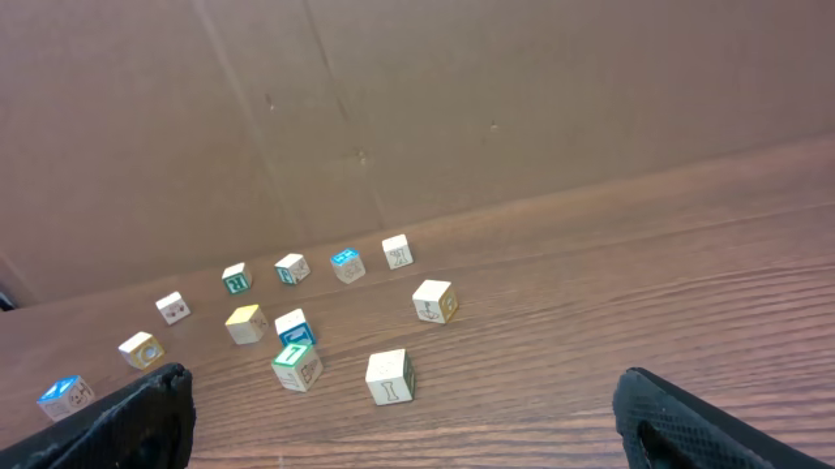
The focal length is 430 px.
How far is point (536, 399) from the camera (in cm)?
30.3
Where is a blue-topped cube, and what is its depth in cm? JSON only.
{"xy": [68, 396], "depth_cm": 44.0}
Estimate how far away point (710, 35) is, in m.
0.501
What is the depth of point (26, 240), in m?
0.797
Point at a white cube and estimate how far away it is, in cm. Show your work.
Pixel: (389, 375)
Opposite edges: (385, 351), (394, 403)
Span in the image = √((394 − 385)² + (403 − 351)²) = 53 px
Physical span ≈ 4.0 cm
Distance from the camera = focal length × physical span ÷ span in the image = 430 × 4.0 ÷ 53 = 32.5 cm
